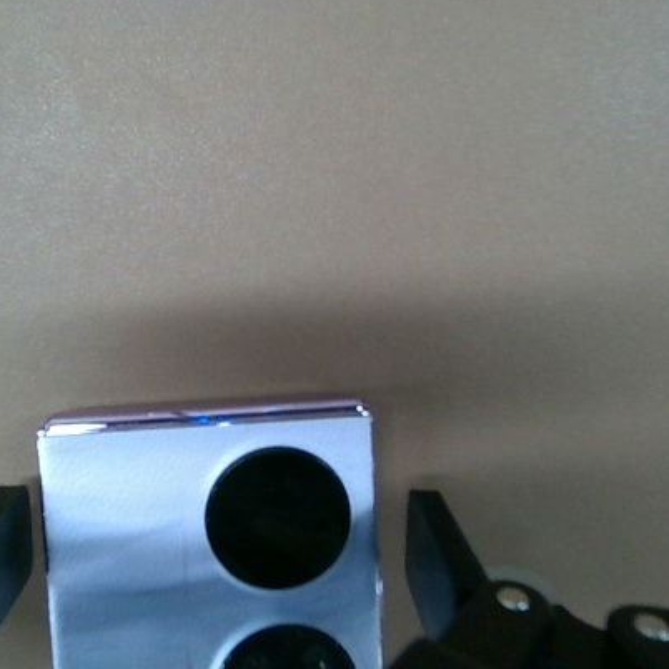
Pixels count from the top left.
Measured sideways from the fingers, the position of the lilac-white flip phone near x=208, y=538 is 0.1 inches left.
